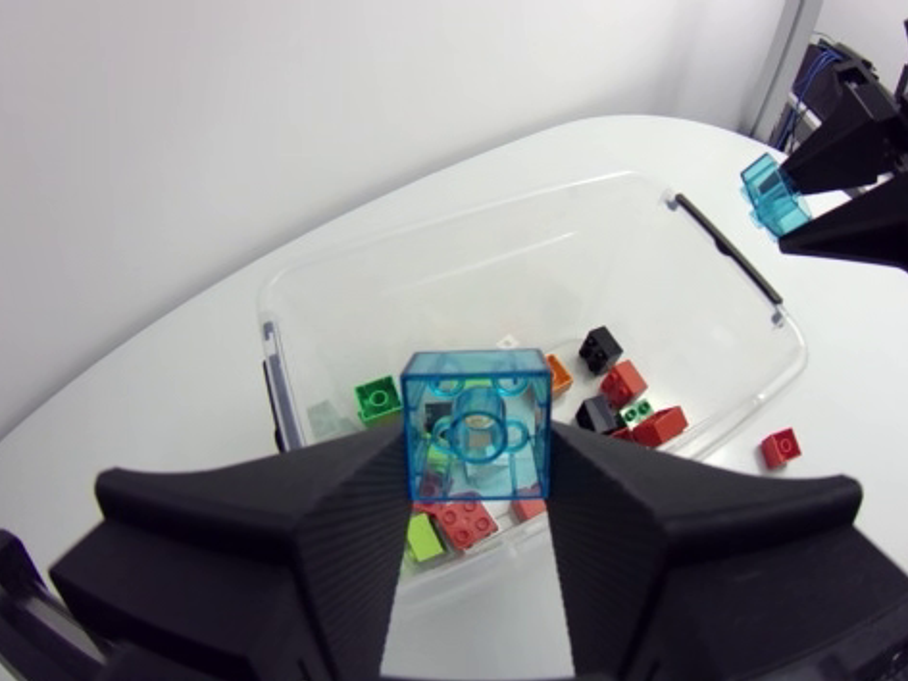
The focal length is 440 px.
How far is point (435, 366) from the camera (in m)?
0.088
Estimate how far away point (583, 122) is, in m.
0.692
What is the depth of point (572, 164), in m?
0.605
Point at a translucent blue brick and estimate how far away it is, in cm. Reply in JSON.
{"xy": [478, 428], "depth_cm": 8.6}
